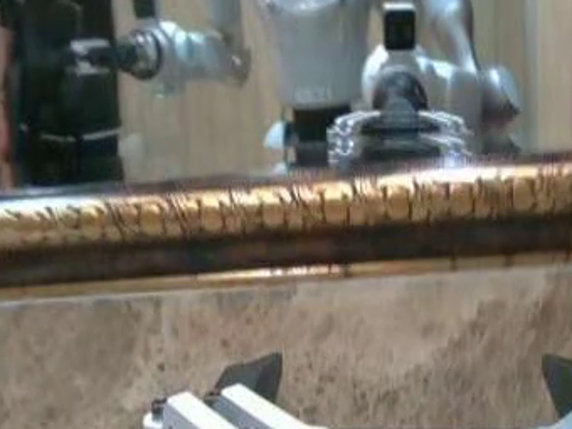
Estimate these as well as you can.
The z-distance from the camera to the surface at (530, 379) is 0.352m.
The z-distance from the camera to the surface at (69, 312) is 0.406m.
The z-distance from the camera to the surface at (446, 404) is 0.366m.
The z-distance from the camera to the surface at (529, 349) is 0.348m.
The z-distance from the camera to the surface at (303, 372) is 0.382m.
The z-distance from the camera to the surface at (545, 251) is 0.337m.
